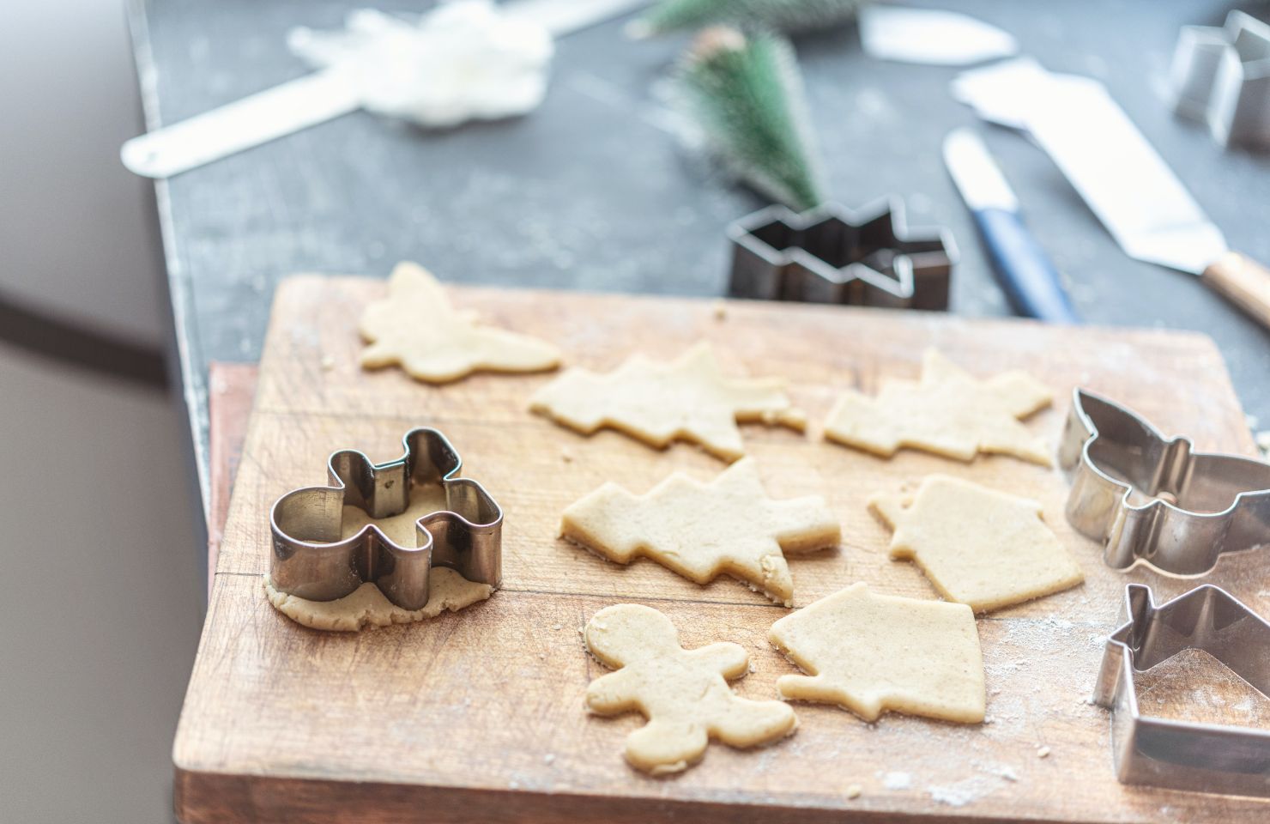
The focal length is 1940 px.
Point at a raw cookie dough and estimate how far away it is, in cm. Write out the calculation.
Location: (705, 527)
Edges: (563, 519), (840, 537)
Span in pixels = √((840 - 563)² + (537 - 519)²) = 278 px
True span ≈ 7.2 cm
Distance = focal length · true span / span in pixels = 1940 · 7.2 / 278 = 50.2 cm
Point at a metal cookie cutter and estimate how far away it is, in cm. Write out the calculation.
Location: (371, 548)
Edges: (275, 546), (498, 508)
Span in pixels = √((498 - 275)² + (546 - 508)²) = 226 px
True span ≈ 5.6 cm
Distance = focal length · true span / span in pixels = 1940 · 5.6 / 226 = 48.1 cm
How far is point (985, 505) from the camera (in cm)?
51.9
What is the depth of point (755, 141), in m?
0.695
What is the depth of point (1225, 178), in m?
0.734
